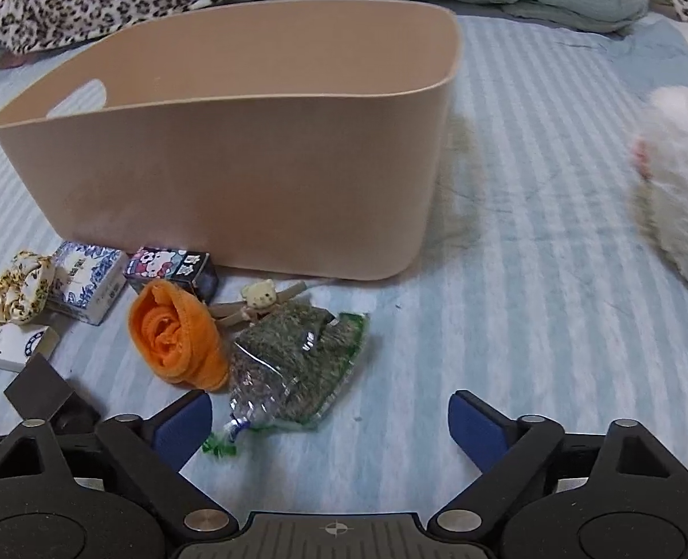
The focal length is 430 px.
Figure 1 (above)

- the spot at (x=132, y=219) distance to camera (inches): 8.7
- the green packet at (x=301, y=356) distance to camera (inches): 7.2
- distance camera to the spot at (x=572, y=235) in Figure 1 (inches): 9.9
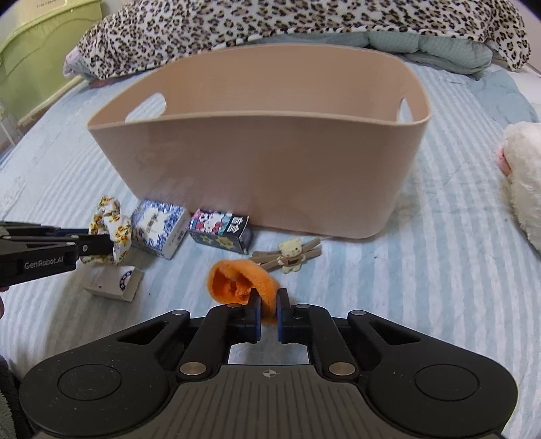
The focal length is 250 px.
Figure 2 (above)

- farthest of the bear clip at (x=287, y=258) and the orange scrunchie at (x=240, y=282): bear clip
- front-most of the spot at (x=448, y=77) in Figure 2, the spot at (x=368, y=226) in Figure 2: spot at (x=368, y=226) in Figure 2
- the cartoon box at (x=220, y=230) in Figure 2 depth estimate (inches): 7.7
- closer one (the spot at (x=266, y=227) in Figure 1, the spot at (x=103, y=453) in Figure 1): spot at (x=103, y=453) in Figure 1
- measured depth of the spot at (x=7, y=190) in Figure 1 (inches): 13.0
